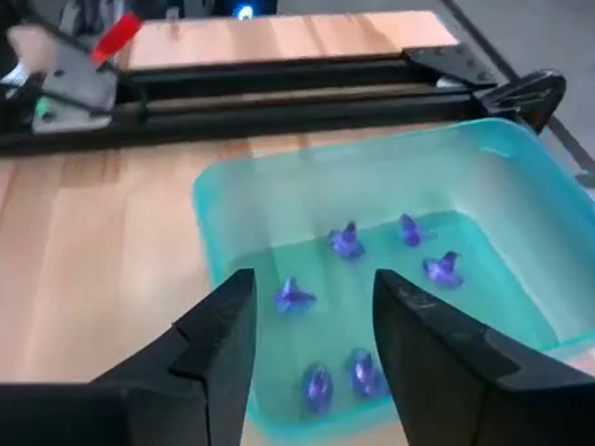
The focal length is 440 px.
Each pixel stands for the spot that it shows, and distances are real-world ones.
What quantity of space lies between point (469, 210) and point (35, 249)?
266mm

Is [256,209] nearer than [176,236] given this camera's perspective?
Yes

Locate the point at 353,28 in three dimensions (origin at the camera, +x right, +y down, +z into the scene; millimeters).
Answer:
(56, -195, 436)

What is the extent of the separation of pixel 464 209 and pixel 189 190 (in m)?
0.18

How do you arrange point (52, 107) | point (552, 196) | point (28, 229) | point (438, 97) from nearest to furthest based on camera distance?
point (552, 196), point (28, 229), point (52, 107), point (438, 97)

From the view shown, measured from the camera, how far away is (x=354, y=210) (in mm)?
262

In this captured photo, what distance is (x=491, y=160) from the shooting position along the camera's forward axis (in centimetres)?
25.7

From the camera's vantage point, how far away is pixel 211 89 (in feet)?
1.10

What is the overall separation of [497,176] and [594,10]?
113.73 inches

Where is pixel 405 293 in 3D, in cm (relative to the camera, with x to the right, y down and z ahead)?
(2.2, 1.5, 9.1)

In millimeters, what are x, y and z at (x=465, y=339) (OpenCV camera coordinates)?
(27, 19, 72)

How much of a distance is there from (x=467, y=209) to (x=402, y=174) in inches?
2.34

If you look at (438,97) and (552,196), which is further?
(438,97)

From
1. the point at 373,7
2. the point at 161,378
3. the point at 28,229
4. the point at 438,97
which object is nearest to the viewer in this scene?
the point at 161,378

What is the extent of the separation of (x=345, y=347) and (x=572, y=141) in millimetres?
1814

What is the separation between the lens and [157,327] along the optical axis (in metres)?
0.22

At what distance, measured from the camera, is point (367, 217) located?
27.0cm

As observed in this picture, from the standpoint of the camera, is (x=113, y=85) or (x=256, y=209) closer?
(x=256, y=209)

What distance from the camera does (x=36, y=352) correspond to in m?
0.21

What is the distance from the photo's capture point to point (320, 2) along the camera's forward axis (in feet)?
7.45

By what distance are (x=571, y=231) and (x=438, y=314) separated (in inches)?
6.96

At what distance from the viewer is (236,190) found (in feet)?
0.72

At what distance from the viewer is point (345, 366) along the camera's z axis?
217mm
